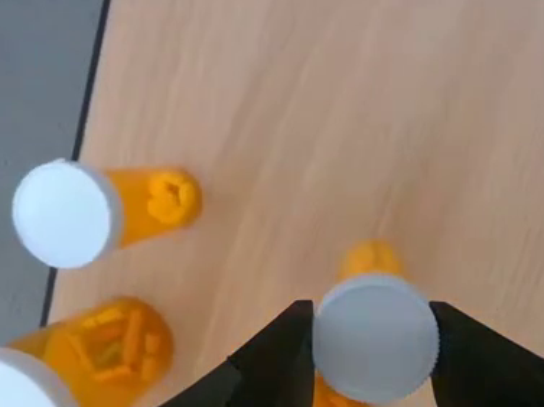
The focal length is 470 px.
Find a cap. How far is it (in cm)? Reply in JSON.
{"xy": [375, 325], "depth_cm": 9.2}
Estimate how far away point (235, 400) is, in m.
0.063
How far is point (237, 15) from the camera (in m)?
0.156
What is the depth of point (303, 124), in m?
0.160
